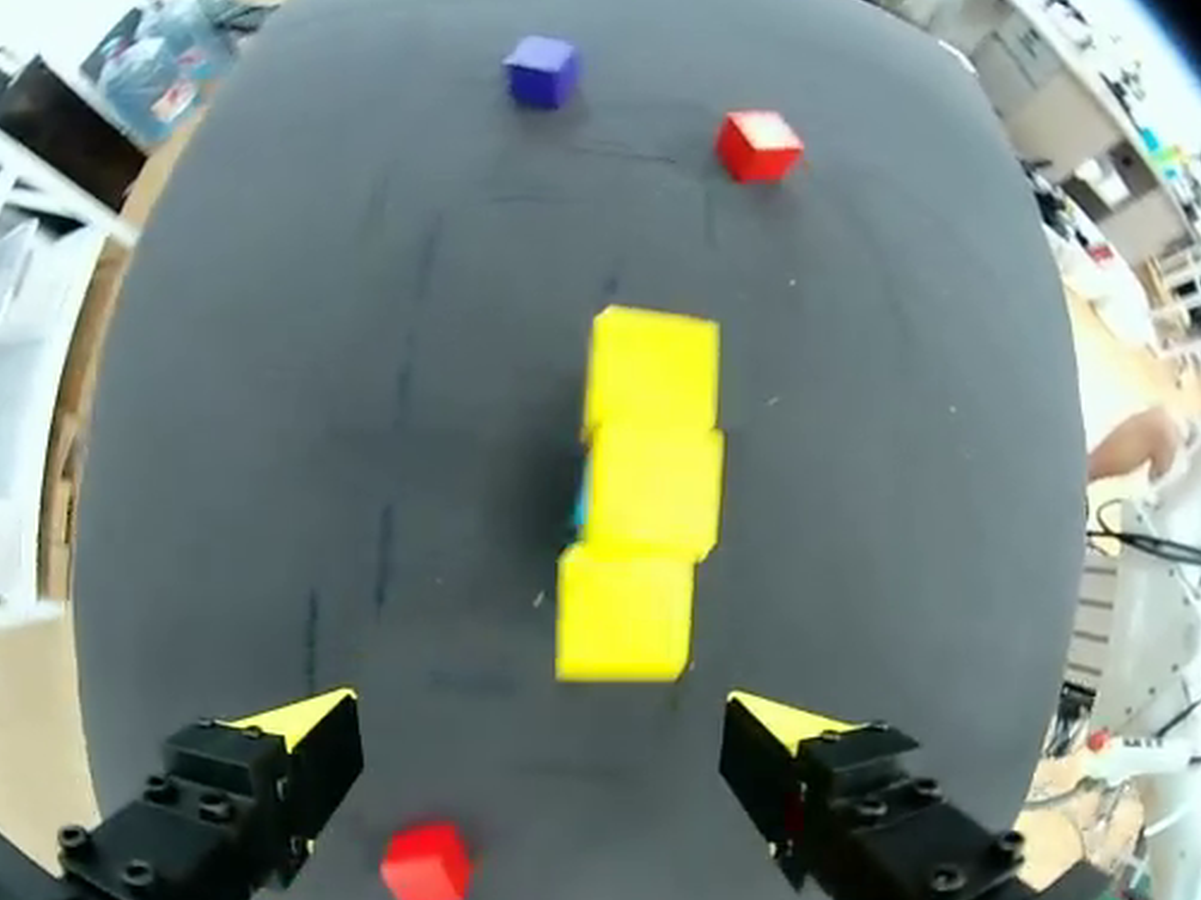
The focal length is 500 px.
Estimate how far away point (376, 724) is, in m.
0.206
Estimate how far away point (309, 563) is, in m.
0.208
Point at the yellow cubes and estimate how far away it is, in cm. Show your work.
Pixel: (651, 491)
Edges: (585, 492), (720, 512)
Apparent span = √((720 - 585)² + (512 - 492)²) = 136 px
Actual span ≈ 3.4 cm
Depth = focal length × actual span / apparent span = 500 × 3.4 / 136 = 12.5 cm
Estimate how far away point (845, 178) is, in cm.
20.9
